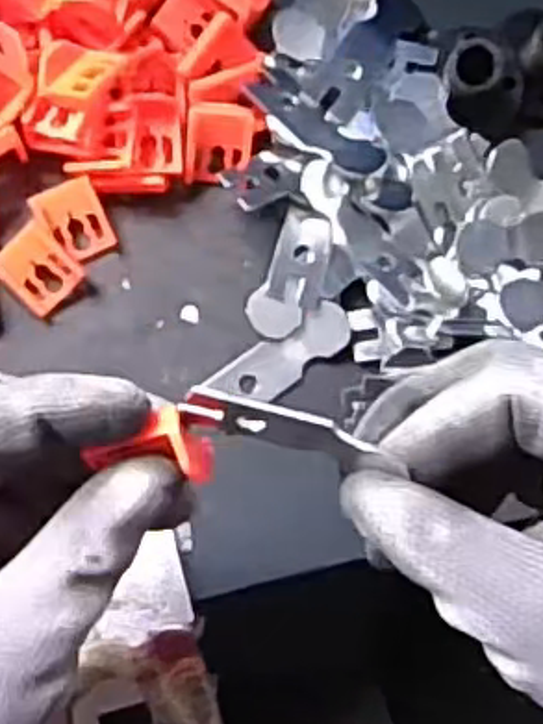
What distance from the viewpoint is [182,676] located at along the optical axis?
35.6 centimetres

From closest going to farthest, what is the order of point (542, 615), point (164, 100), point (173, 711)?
1. point (542, 615)
2. point (173, 711)
3. point (164, 100)

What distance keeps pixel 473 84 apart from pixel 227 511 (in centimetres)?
18.4

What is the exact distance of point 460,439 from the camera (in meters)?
0.26

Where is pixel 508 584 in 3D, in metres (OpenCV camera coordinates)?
(0.057, 0.053, 0.247)

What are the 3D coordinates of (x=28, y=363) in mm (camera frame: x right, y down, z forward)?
(-93, 1, 396)

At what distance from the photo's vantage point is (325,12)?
422 millimetres

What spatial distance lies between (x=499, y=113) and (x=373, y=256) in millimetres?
74

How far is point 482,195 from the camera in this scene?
0.41 metres

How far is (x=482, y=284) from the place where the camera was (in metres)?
0.41

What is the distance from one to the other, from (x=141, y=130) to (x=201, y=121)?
0.02 m

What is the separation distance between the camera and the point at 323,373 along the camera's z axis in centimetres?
40.6

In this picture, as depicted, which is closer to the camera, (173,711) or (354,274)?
(173,711)

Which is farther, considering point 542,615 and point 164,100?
point 164,100

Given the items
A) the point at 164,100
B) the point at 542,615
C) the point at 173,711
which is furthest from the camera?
the point at 164,100

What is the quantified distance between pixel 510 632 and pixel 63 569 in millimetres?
109

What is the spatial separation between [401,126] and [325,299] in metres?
0.07

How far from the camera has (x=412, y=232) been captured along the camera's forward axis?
1.324ft

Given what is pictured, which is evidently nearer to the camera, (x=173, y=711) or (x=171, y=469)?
(x=171, y=469)

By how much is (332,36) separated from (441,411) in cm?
21.1

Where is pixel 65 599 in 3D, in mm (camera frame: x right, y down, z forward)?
(-50, 58, 249)

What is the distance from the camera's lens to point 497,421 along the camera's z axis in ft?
0.83

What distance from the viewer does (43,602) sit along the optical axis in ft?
0.82
